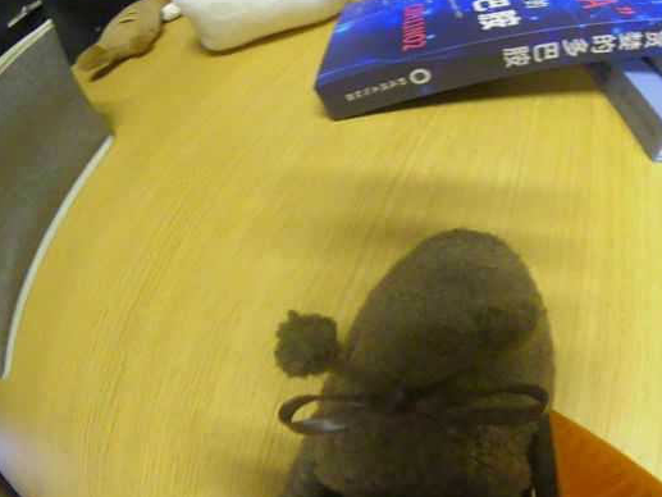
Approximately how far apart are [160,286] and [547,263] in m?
0.24

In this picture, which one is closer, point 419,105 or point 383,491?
point 383,491

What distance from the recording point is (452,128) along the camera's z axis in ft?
0.88

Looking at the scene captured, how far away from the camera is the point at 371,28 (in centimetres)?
29.7

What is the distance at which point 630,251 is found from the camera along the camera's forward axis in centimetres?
18.5

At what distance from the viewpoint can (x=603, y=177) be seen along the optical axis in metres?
0.21

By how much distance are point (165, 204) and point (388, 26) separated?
226mm

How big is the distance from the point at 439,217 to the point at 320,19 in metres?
0.32

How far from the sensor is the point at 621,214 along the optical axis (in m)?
0.20

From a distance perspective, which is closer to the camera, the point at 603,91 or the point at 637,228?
the point at 637,228

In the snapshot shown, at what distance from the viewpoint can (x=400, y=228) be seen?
0.768 ft

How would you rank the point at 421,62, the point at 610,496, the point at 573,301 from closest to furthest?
1. the point at 610,496
2. the point at 573,301
3. the point at 421,62

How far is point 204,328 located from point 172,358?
0.03 m

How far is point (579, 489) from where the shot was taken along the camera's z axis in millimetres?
78

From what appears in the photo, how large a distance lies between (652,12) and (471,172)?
7.18 inches

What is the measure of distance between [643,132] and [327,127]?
226 mm

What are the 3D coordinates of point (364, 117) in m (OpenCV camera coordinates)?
(0.018, -0.109, 0.297)

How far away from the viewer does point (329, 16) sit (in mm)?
399

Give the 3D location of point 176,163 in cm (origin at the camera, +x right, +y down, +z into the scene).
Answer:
(-13.9, -7.7, 33.6)

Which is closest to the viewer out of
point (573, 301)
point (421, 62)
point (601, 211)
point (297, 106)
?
point (573, 301)

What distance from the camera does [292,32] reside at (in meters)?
0.42

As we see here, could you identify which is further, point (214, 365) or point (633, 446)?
point (214, 365)

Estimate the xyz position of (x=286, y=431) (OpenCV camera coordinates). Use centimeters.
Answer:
(-3.0, 9.8, 19.0)
